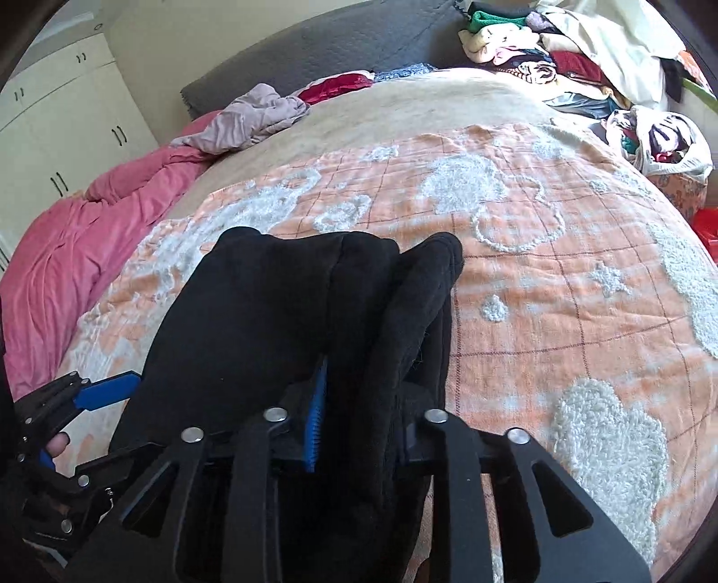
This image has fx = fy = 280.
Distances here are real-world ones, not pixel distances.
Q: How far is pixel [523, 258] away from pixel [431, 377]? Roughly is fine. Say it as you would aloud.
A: twelve centimetres
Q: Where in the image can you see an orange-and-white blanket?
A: [560, 278]
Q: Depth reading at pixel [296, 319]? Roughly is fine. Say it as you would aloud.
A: fourteen centimetres
